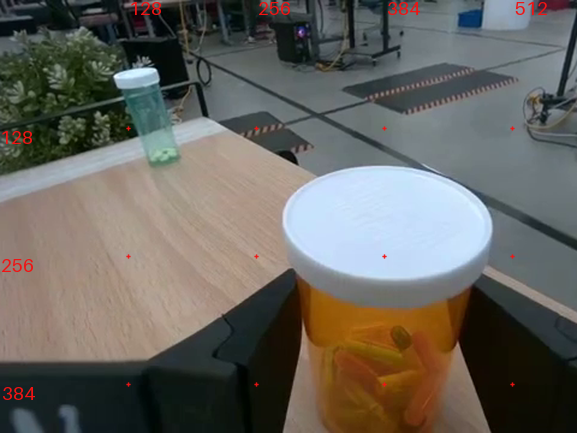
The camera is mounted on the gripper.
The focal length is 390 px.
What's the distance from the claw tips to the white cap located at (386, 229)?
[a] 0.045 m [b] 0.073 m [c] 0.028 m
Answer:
c
